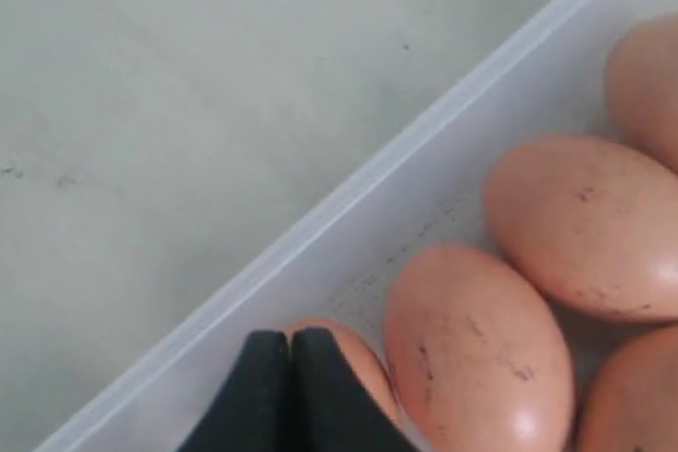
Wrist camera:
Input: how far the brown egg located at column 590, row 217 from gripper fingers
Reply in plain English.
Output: That's about 8.5 cm.
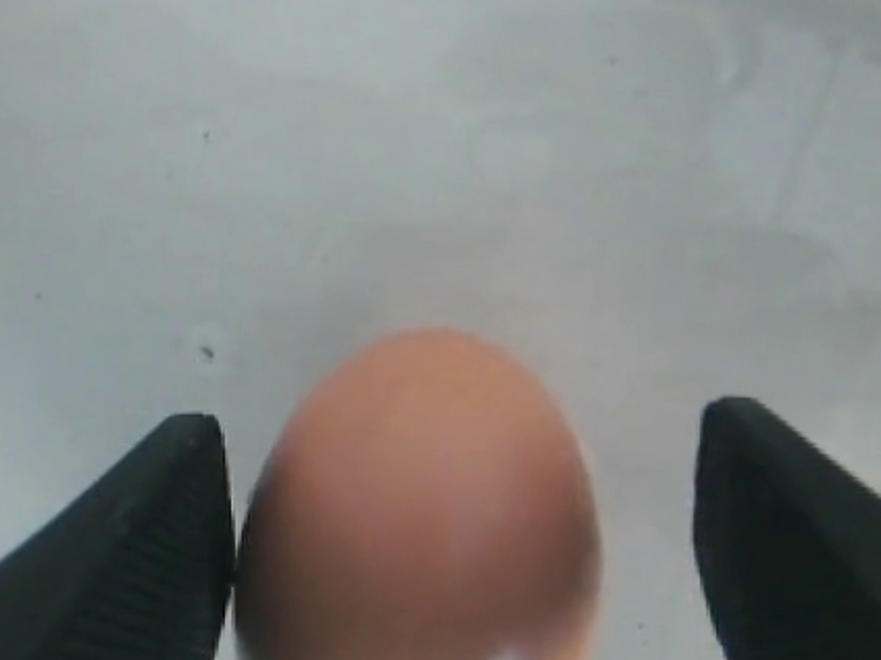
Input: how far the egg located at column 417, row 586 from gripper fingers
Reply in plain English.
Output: That's about 2.1 cm.
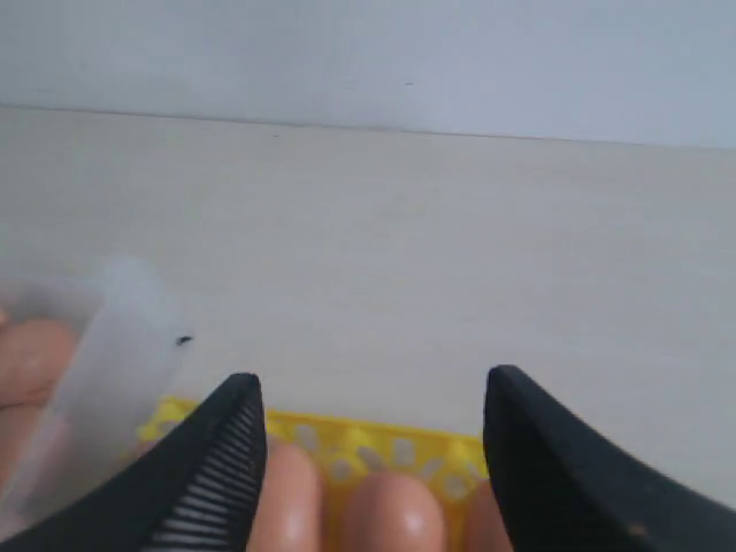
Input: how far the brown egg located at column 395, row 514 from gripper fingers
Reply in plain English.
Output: That's about 10.3 cm.
